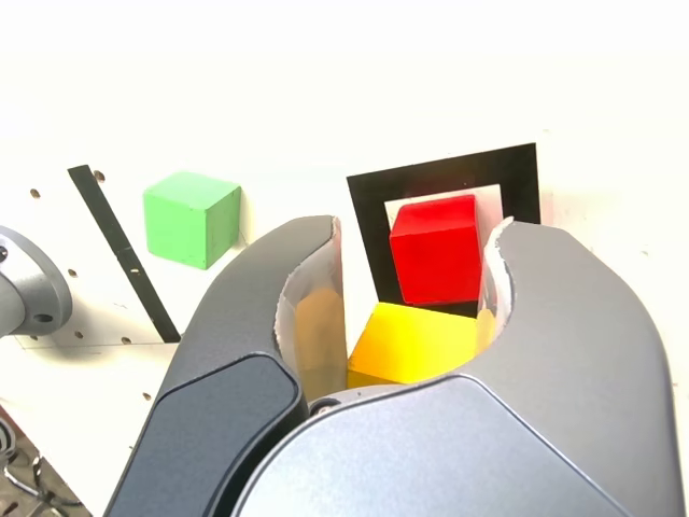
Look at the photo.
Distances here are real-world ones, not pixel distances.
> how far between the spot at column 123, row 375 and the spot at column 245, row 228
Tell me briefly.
Looks like 21.9 cm.
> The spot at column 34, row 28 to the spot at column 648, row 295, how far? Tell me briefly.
About 37.2 cm, straight-line.
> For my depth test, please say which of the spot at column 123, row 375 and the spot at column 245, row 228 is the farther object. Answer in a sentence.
It's the spot at column 123, row 375.
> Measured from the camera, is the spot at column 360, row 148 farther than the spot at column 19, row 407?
No
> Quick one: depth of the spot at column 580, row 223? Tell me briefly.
About 21.3 cm.
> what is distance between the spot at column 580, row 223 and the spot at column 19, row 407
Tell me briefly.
56.6 cm or so.
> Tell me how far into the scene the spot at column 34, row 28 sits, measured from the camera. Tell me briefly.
Somewhere near 23.9 cm.
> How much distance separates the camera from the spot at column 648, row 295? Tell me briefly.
Approximately 22.2 cm.
